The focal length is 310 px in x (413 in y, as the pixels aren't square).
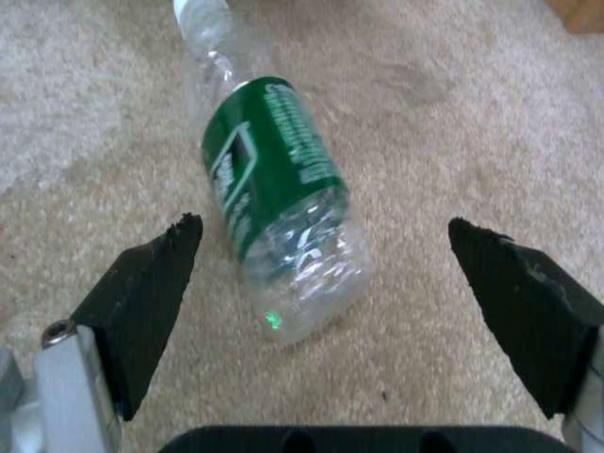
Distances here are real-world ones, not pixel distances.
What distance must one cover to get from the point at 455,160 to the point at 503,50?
211 mm

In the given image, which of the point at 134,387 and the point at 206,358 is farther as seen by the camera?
the point at 206,358

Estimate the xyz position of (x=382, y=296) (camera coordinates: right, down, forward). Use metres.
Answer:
(0.049, 0.032, 0.191)

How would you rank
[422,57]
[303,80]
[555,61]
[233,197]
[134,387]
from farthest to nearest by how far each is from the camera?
[555,61], [422,57], [303,80], [233,197], [134,387]

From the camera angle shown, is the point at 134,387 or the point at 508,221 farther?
the point at 508,221

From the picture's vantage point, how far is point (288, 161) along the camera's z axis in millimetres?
133

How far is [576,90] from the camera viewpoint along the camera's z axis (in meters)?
0.406

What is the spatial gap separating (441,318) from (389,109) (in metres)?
0.142

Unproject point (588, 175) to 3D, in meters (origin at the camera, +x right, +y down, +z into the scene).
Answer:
(0.305, -0.041, 0.326)

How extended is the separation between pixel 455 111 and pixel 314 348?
23.7 cm

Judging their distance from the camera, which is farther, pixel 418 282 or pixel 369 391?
pixel 418 282

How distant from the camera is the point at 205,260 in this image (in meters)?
0.166

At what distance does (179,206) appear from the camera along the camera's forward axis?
0.174 metres

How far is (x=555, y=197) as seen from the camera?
0.293m

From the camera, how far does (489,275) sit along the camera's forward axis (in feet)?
0.324

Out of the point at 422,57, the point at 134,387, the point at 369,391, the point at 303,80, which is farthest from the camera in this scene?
the point at 422,57

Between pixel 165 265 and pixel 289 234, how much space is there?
0.174ft

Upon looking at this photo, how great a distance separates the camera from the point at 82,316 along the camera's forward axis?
0.070 metres

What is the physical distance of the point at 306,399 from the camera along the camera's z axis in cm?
15.4

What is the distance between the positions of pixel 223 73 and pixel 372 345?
137mm

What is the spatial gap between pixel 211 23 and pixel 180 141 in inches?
2.19

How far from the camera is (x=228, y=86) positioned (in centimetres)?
14.9

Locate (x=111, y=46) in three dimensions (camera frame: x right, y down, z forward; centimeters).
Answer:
(-12.8, -9.1, 20.4)
